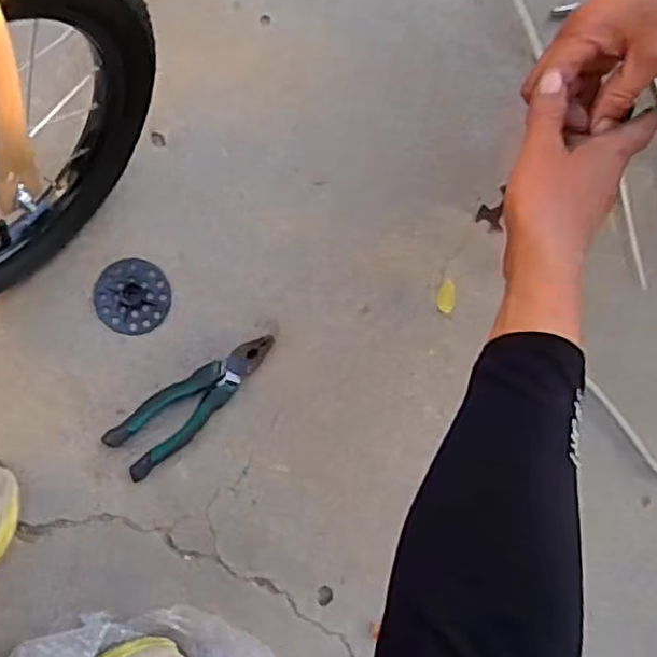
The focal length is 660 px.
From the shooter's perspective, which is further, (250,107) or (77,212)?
(250,107)

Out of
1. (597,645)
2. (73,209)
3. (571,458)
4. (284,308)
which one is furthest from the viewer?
(597,645)

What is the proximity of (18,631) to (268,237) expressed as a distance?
460 mm

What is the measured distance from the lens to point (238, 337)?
0.664 meters

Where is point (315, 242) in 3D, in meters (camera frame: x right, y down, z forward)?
(-0.020, -0.086, 0.687)

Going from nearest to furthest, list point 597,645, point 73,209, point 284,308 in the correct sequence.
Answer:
point 73,209 < point 284,308 < point 597,645

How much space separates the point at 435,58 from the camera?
0.737 metres

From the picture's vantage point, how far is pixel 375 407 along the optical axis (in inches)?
27.14

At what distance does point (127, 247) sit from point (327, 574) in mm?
392

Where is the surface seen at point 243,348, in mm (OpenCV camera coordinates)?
(-90, 22, 657)

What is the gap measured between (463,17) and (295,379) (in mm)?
427

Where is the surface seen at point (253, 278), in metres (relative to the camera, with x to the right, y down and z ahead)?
(-0.082, -0.049, 0.670)

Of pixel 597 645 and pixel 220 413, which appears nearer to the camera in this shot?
pixel 220 413

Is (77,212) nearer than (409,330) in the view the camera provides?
Yes

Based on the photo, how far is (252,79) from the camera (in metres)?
0.698

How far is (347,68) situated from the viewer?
28.37 inches

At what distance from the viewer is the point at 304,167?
69.8 cm

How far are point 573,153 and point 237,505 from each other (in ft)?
1.420

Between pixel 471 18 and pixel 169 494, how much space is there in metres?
0.594

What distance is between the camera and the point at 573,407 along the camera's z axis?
0.378m

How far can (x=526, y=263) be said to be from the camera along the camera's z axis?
41.6 centimetres

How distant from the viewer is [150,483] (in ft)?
2.060

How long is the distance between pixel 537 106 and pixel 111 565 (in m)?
0.539
